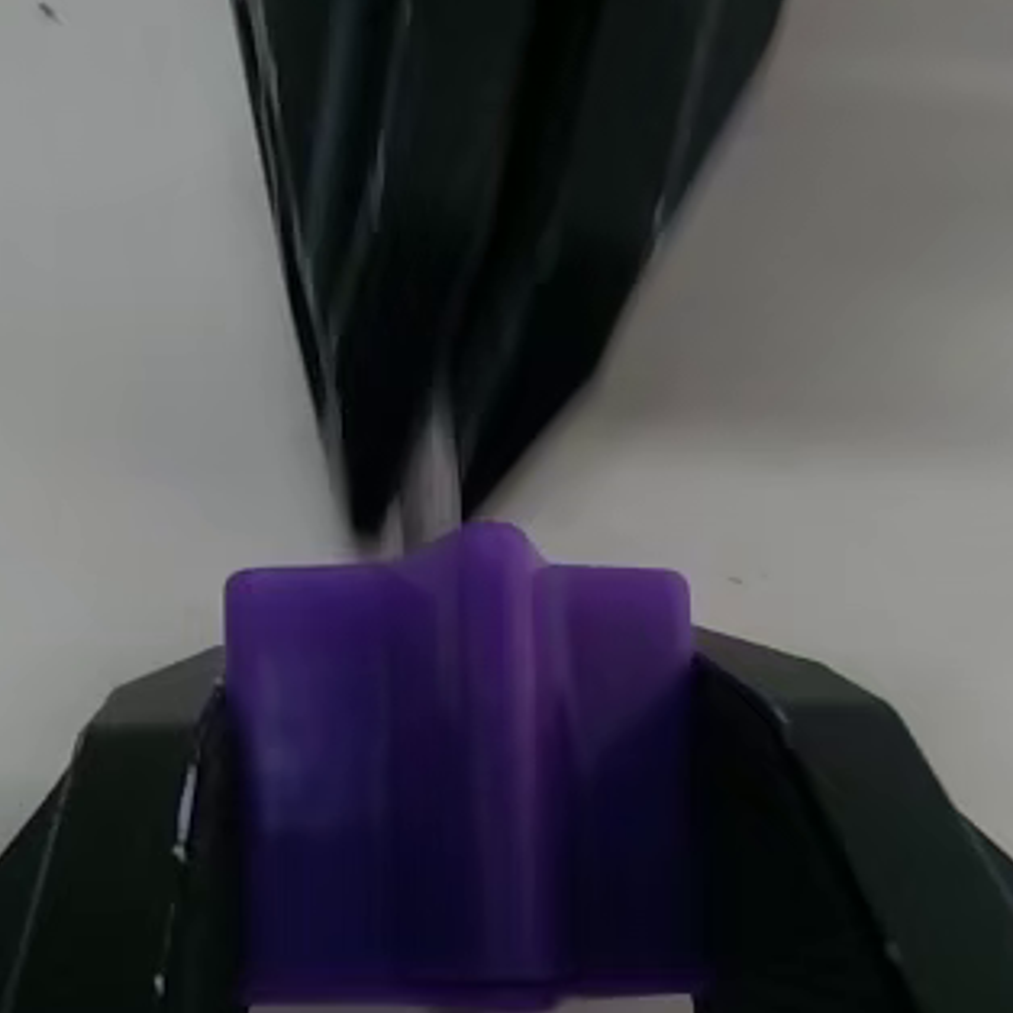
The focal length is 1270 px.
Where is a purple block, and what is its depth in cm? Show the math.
Location: (462, 714)
Edge pixels: (456, 534), (467, 1008)
Apparent size = sqrt((467 - 456)^2 + (1008 - 534)^2) = 474 px
Actual size ≈ 2.9 cm
Distance from the camera = focal length * actual size / apparent size = 1270 * 2.9 / 474 = 7.8 cm
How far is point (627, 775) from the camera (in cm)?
8.2
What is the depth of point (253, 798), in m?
0.08
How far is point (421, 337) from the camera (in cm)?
8.4
